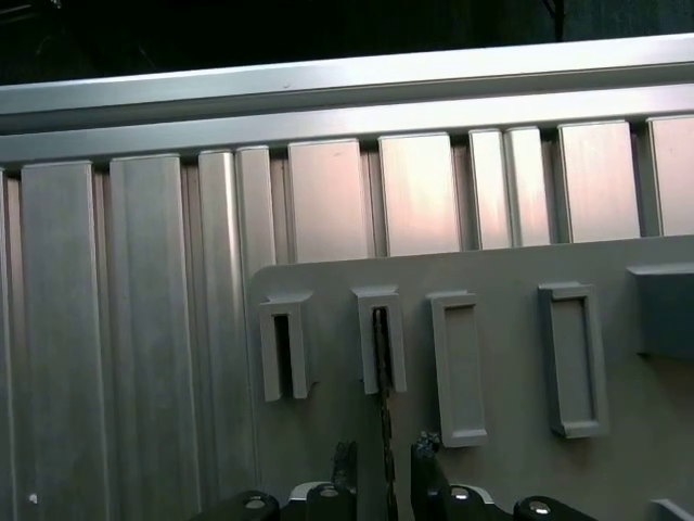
**the depth at the thin dark strip at <382, 364>?**
15.7 centimetres

**how far point <579, 499> from the thin dark strip at <382, 364>**
10.5 centimetres

**How far does the camera sit from point <163, 144>?**
18.3 centimetres

**Checking: how far is point <77, 103> from my camera right now?**
18.4 centimetres

**Estimate depth: point <579, 499>.**
17.6 centimetres

